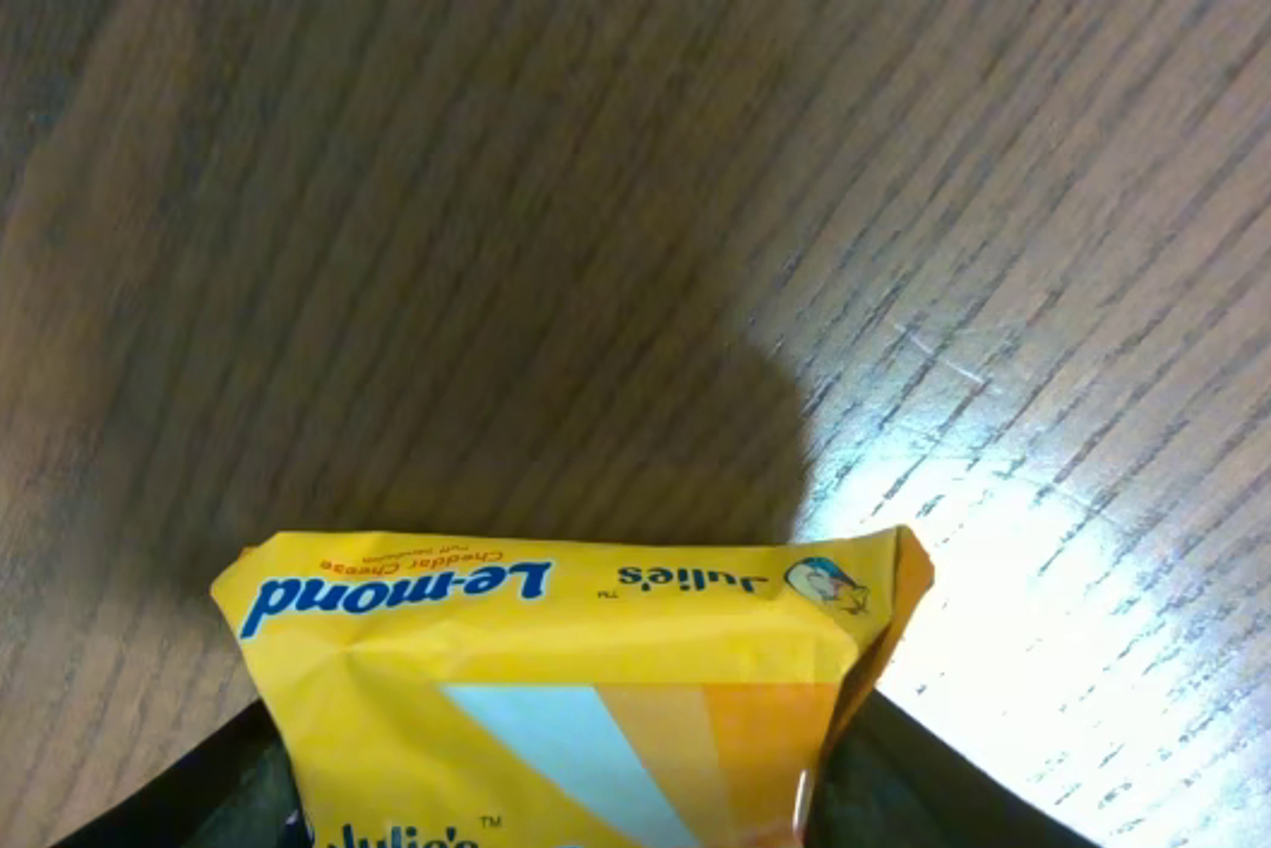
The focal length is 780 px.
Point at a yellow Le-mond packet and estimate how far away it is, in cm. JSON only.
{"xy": [561, 705], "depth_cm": 7.1}
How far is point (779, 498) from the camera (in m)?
0.088
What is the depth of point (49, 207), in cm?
8.3
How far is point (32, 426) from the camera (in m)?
0.093
